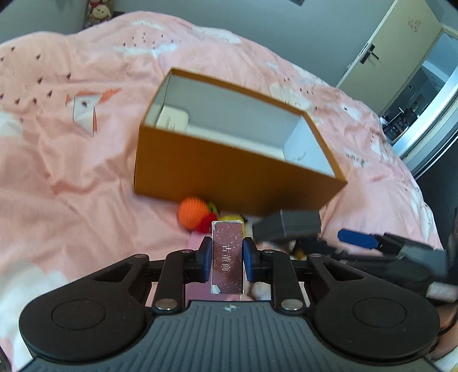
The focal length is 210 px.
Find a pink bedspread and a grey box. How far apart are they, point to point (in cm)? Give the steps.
Pink bedspread: pixel (71, 157), depth ≈ 24.6 cm
Grey box: pixel (286, 225), depth ≈ 26.1 cm
Offset in the image plane ≈ 31.5 cm
Depth offset = 26.1 - 24.6 = 1.5 cm
Total distance = √(offset in the image plane² + depth offset²) = √(31.5² + 1.5²) = 31.5 cm
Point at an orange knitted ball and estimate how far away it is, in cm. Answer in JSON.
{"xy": [190, 215], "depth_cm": 26.7}
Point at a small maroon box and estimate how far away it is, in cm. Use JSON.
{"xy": [227, 257], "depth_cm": 14.3}
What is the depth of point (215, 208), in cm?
29.1
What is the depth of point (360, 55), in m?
1.51
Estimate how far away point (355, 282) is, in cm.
6.3
